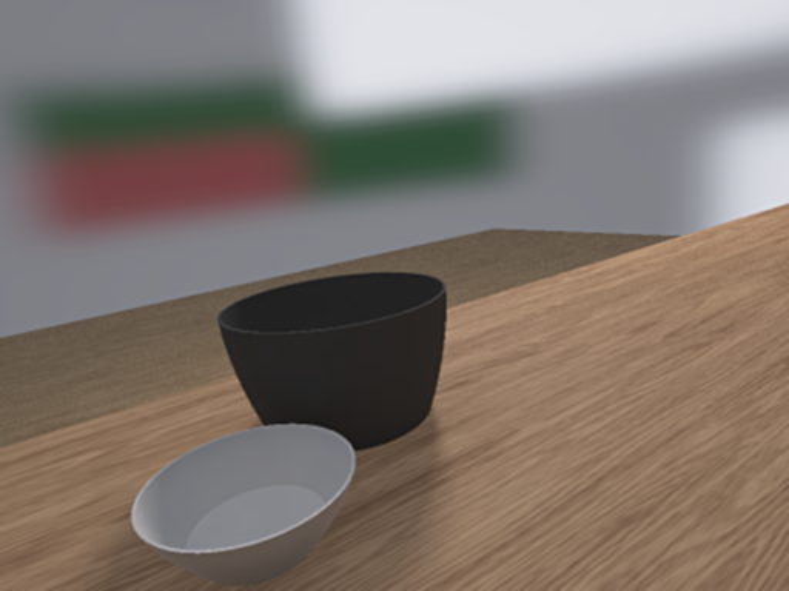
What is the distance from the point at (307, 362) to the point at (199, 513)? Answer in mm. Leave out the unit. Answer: 96
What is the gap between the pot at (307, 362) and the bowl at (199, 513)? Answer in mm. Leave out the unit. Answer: 17
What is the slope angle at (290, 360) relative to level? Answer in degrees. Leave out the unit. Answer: 84
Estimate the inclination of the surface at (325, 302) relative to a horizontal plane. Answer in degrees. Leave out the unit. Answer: 83
